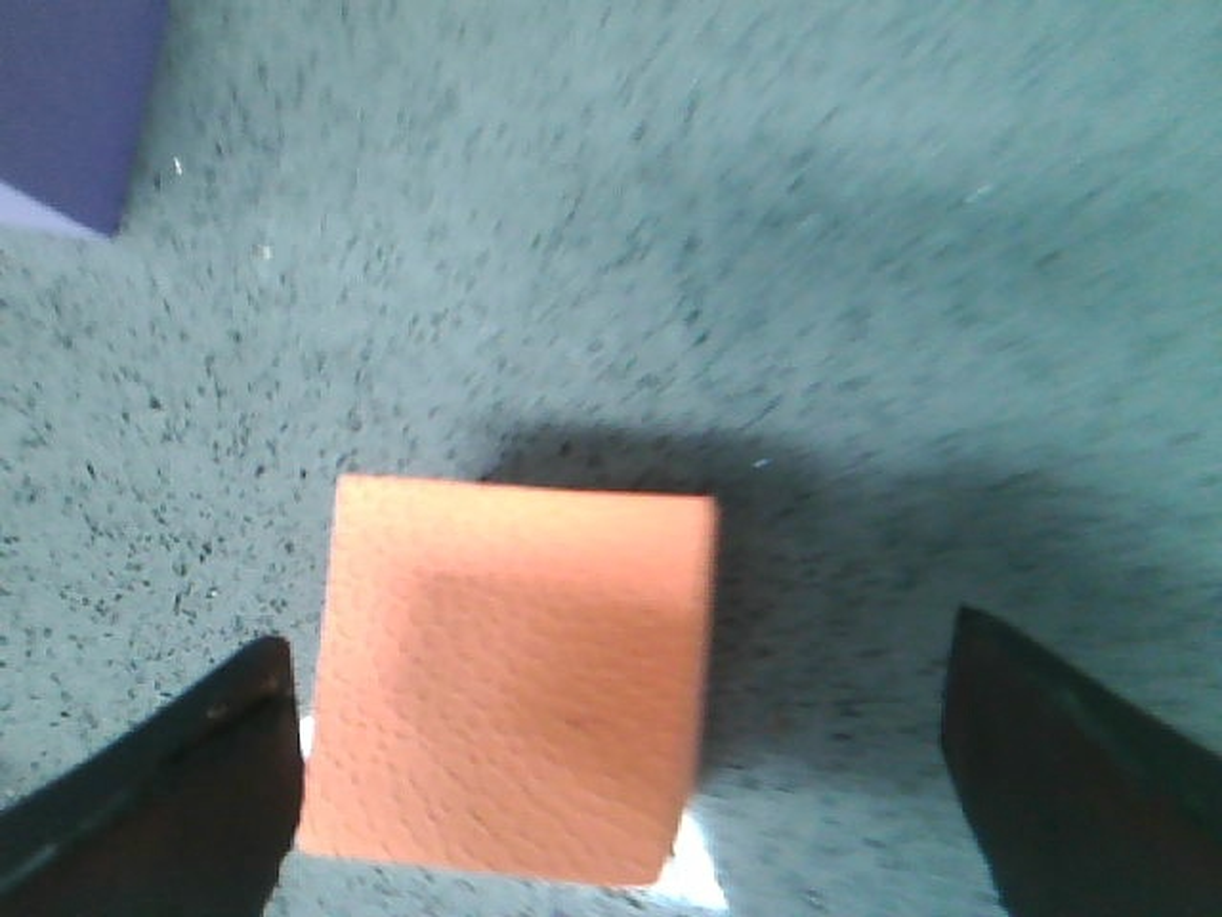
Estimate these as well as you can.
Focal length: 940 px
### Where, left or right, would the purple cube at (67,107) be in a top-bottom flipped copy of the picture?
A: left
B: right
A

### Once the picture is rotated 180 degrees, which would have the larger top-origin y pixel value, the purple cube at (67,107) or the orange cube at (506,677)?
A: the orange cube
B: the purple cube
B

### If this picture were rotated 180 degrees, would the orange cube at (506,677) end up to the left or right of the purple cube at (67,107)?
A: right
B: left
B

